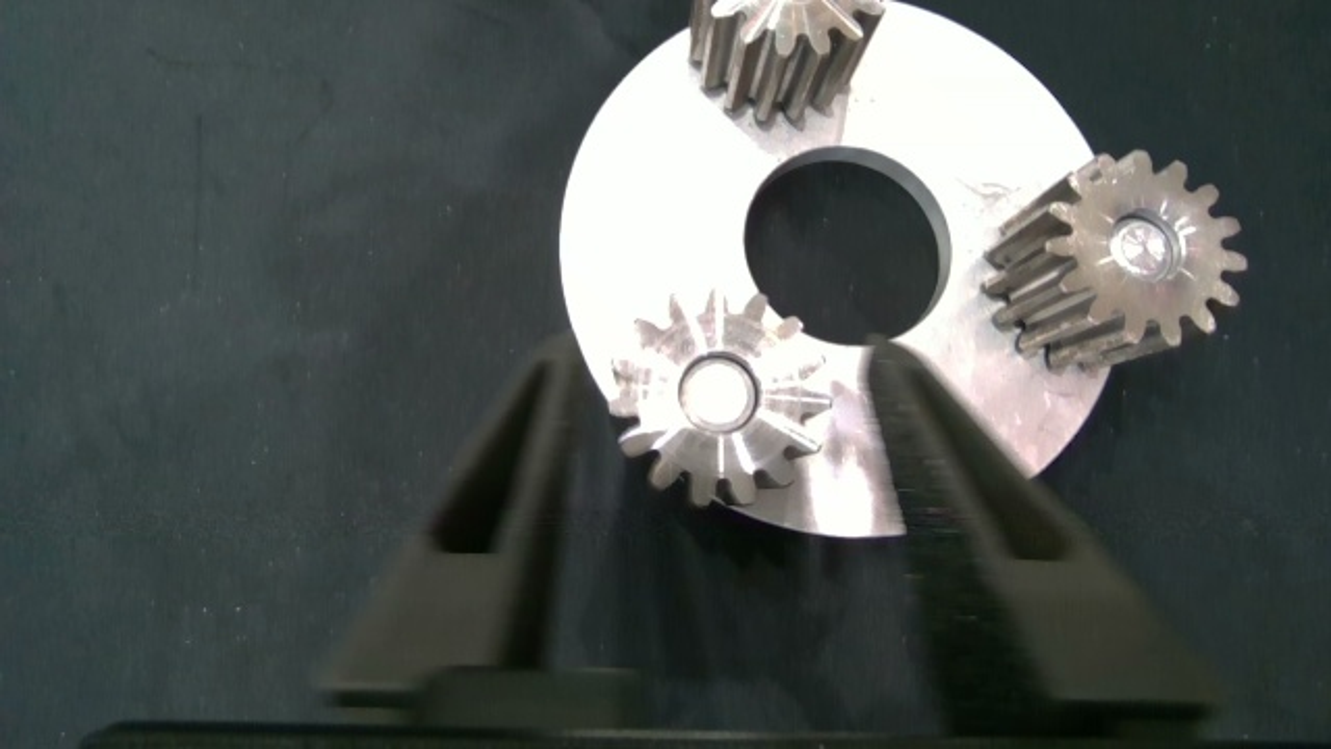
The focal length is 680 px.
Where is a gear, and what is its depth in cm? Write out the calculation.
Position in the image: (1111, 259)
Endpoints: (1085, 167), (1139, 355)
Apparent size = sqrt((1139 - 1085)^2 + (355 - 167)^2) = 196 px
Physical size ≈ 4.0 cm
Distance = focal length * physical size / apparent size = 680 * 4.0 / 196 = 13.9 cm
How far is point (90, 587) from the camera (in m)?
0.144
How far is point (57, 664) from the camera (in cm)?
14.1
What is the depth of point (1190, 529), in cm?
16.2
